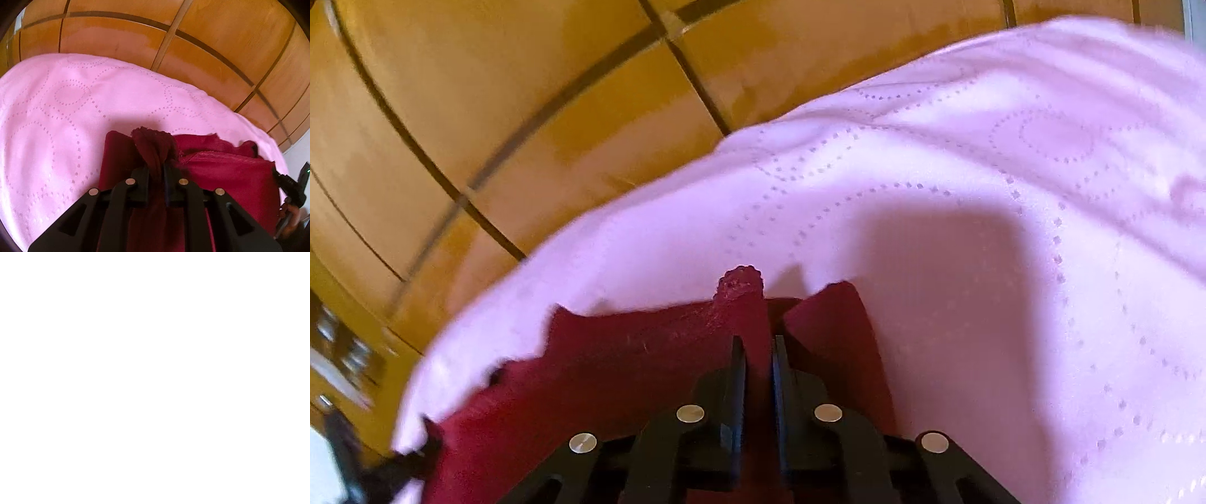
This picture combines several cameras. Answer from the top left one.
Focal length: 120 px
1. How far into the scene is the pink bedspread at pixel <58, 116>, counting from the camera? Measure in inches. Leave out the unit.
5.1
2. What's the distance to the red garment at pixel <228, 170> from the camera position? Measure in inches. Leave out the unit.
6.0
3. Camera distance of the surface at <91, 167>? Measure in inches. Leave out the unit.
4.6
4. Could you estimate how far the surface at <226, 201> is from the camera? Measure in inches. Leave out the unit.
2.1
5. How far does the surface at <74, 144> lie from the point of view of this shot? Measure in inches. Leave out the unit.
4.7
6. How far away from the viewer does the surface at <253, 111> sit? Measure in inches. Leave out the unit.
14.9
